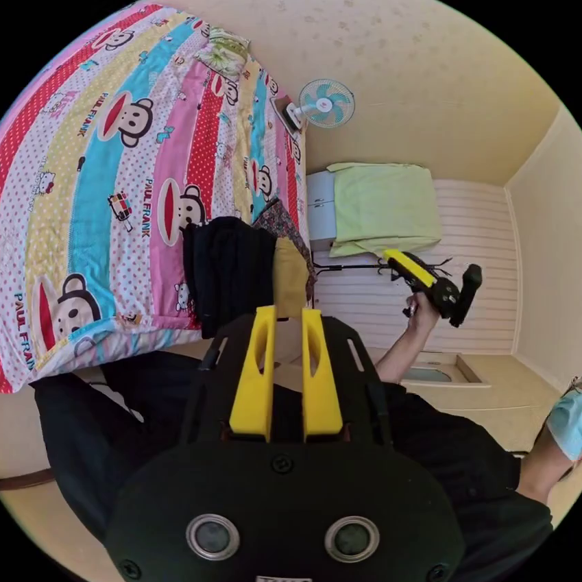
nearest to cam (the yellowish cloth at (290,275)|the spot at pixel (368,252)):
the yellowish cloth at (290,275)
